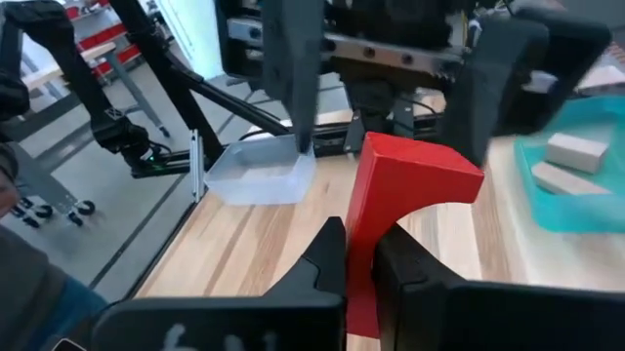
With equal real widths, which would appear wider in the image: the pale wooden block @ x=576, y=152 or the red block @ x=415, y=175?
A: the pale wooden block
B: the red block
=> B
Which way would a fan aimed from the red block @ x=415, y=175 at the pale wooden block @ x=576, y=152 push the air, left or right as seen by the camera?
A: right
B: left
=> A
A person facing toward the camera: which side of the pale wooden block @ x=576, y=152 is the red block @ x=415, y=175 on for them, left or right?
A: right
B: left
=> A
